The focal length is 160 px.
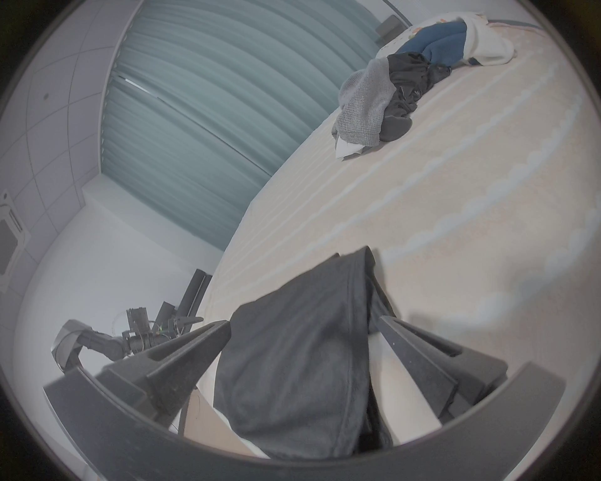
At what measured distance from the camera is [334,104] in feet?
3.48

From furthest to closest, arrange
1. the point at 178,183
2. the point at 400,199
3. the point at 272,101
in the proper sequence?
the point at 178,183
the point at 272,101
the point at 400,199

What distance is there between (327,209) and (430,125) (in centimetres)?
21.6

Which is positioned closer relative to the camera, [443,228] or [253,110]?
[443,228]

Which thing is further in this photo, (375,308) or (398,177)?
(398,177)

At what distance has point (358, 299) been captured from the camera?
126 millimetres

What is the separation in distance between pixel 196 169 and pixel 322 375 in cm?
206.1

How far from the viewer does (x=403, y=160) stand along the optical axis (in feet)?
0.61

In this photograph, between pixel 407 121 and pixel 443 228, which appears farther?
pixel 407 121

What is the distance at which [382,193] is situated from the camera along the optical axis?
0.622 feet

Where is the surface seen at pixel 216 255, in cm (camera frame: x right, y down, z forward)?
(-133.0, 24.1, 240.1)

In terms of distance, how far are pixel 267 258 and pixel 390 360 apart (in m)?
0.33

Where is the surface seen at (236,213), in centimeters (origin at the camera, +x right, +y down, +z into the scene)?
(-80.1, -33.7, 194.8)

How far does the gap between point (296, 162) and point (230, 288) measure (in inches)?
26.96

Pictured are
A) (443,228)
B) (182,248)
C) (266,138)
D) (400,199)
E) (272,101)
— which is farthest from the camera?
(182,248)

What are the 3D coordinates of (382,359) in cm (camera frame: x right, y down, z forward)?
(6.2, 8.9, 9.7)

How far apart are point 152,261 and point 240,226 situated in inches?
68.82

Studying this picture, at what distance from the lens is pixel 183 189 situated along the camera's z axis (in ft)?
5.61

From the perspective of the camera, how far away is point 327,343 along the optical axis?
12.4 centimetres

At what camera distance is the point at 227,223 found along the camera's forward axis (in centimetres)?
207.6

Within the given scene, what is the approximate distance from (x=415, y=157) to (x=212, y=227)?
241.5cm

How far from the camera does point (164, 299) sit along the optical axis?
1.70m

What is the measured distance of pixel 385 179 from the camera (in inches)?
7.79
